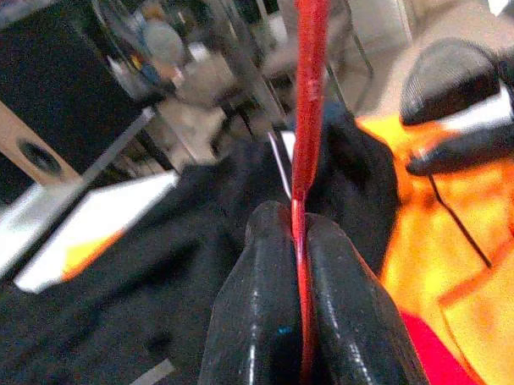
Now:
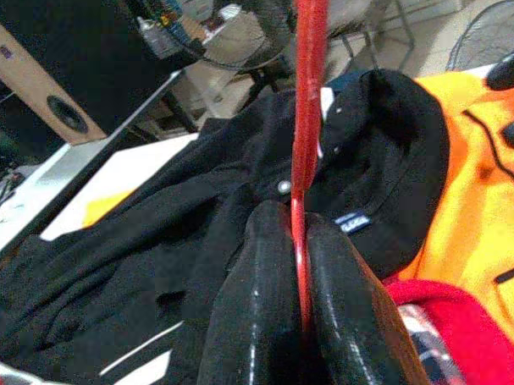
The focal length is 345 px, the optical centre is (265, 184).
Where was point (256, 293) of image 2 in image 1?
on the gripper
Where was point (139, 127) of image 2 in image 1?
[112, 165]
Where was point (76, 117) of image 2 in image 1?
[48, 158]
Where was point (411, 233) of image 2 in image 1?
[370, 266]
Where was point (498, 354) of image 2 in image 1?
[442, 366]
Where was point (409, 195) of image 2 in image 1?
[367, 232]
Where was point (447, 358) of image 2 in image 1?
hidden
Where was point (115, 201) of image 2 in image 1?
[94, 245]
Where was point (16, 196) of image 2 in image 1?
out of view
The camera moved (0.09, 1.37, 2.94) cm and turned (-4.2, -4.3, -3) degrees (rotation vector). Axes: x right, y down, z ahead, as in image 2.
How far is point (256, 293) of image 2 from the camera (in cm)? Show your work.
Match in image 1: it moves with the camera, so can't triangulate
Depth by eye ≈ 6.1 cm
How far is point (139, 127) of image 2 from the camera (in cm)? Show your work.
Match in image 1: (112, 165)
Lens distortion: small
Without the rotation = (112, 165) rotated by (4.2, 4.3, 3) degrees = (143, 133)
Disparity in y = 133 − 127 = 6 px, too small to triangulate
Depth by eye ≈ 92.1 cm
